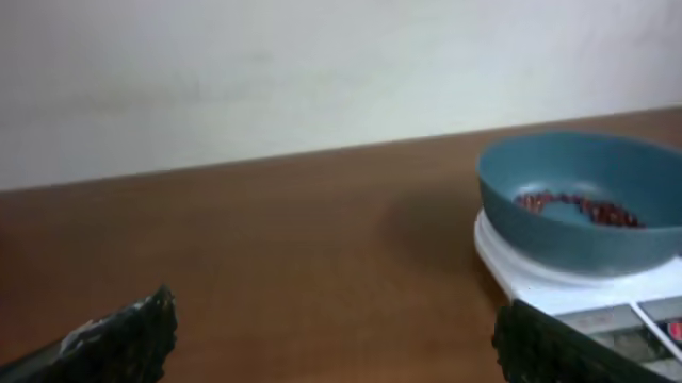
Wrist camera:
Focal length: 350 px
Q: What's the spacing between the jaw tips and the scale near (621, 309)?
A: 27.5 cm
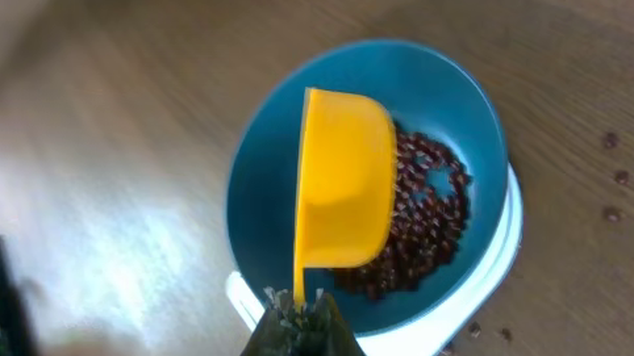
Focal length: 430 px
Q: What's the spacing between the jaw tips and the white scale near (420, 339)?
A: 19.8 cm
